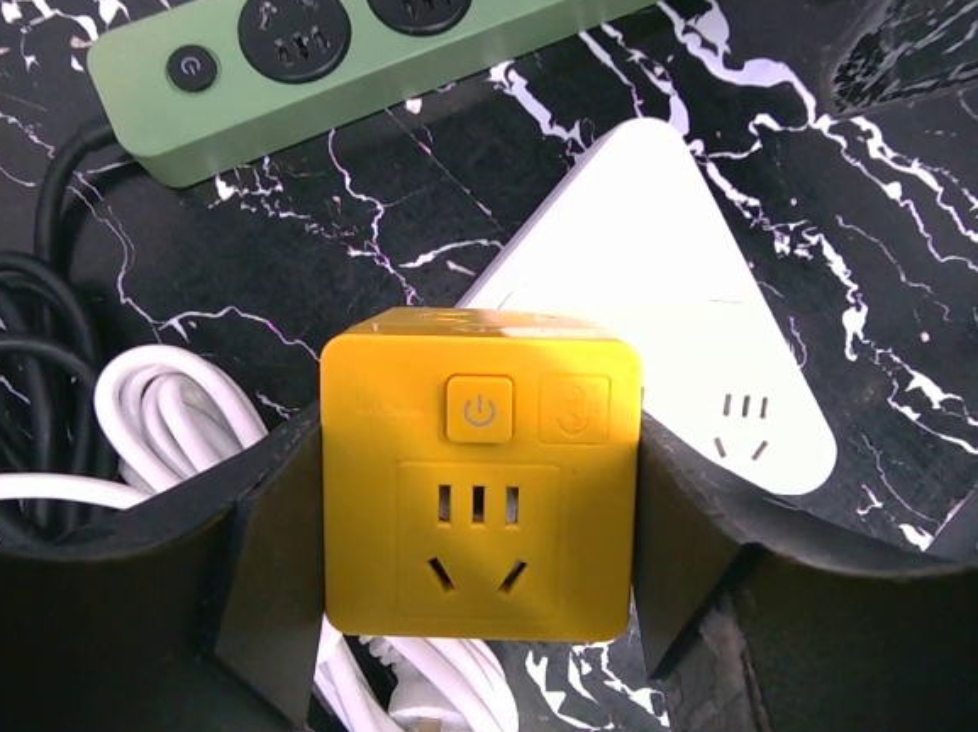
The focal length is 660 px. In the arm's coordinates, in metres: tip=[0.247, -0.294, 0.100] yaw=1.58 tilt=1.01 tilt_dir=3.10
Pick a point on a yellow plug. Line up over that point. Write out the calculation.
Yellow plug: at (482, 429)
Where the gripper would land: (485, 424)
Offset right in the picture ~ -0.003 m
Offset up in the picture ~ -0.001 m
Picture right, in the arm's axes = (cos(yaw), sin(yaw)) = (cos(1.58), sin(1.58)) = (-0.009, 1.000)
Picture up, in the arm's axes = (-sin(yaw), cos(yaw)) = (-1.000, -0.009)
Move = offset right * picture right + offset up * picture up = -0.003 * (-0.009, 1.000) + (-0.001) * (-1.000, -0.009) = (0.001, -0.003) m
Goal = tip + move = (0.247, -0.294) + (0.001, -0.003) = (0.248, -0.297) m
Distance to move = sqrt(0.001**2 + (-0.003)**2) = 0.003 m
Lined up already (within 0.02 m)? 0.003 < 0.02, so yes
